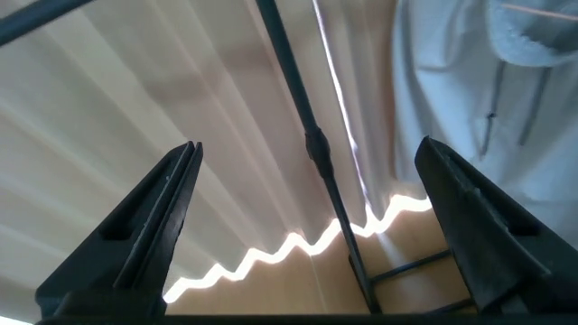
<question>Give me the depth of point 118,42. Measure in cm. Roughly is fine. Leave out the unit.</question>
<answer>58</answer>
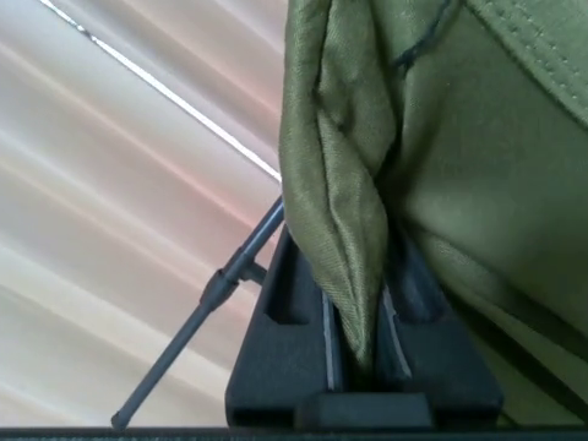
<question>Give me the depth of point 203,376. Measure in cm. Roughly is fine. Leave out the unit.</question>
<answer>91</answer>
